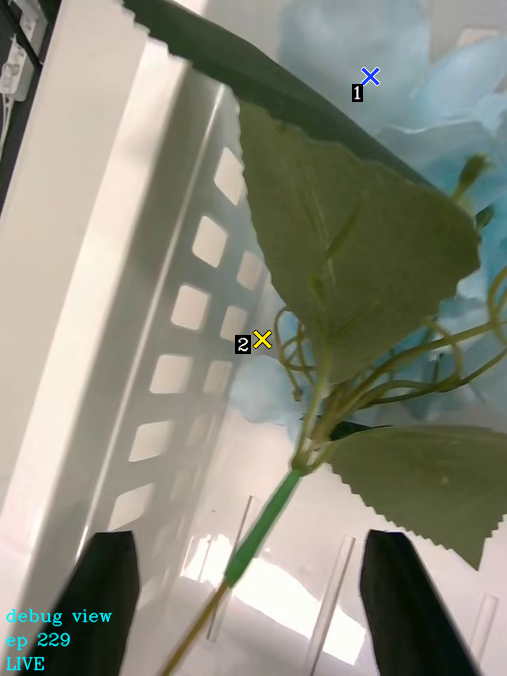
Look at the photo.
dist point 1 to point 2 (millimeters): 131
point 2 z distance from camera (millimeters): 207
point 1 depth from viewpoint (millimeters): 187
